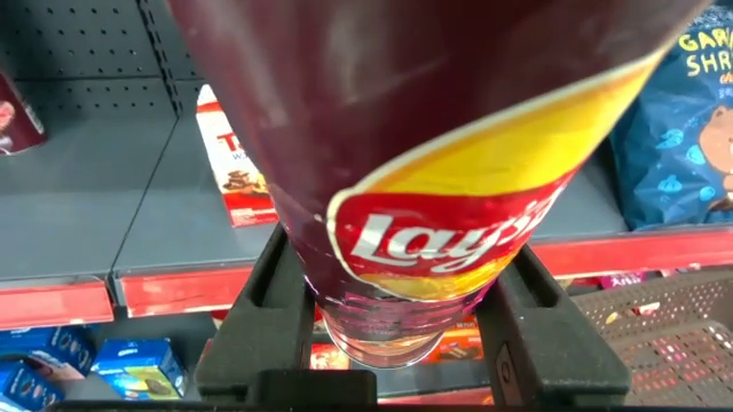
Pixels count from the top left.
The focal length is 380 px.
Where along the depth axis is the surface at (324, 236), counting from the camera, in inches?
Roughly 2.4 inches from the viewpoint.
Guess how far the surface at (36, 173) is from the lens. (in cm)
I'd estimate 45.3 centimetres.
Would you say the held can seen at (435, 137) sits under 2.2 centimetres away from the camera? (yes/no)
No.
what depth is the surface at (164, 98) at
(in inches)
Around 21.0 inches.
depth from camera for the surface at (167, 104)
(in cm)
Approximately 54.0 centimetres.
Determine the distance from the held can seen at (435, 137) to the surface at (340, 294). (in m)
The distance is about 0.048 metres.
